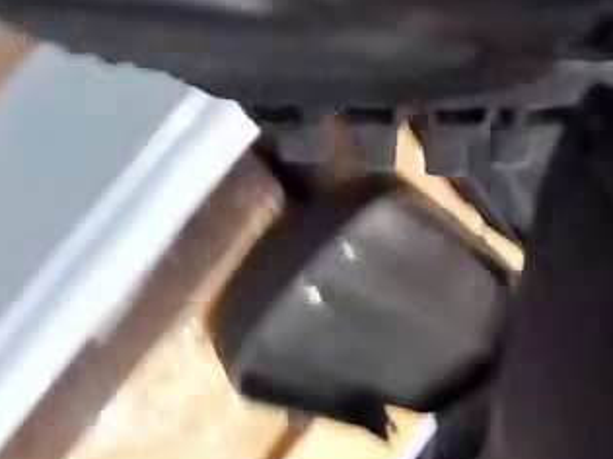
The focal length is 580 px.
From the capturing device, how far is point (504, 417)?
2.79 inches

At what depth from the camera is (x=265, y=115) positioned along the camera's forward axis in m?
0.094

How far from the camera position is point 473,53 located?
56 mm

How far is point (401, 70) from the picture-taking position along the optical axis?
0.063 metres

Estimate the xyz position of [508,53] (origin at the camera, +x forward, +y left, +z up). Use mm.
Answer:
(56, -21, 18)

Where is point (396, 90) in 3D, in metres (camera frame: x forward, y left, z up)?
(0.073, -0.011, 0.018)

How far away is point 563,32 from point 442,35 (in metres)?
0.012

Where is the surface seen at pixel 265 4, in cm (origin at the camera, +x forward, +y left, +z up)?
(5.1, 0.4, 2.0)

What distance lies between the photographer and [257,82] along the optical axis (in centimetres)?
7.5

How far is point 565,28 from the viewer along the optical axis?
5.0 cm

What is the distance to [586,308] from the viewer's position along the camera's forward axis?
0.053 m

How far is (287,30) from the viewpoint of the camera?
0.178ft

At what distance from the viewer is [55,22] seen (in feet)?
0.194
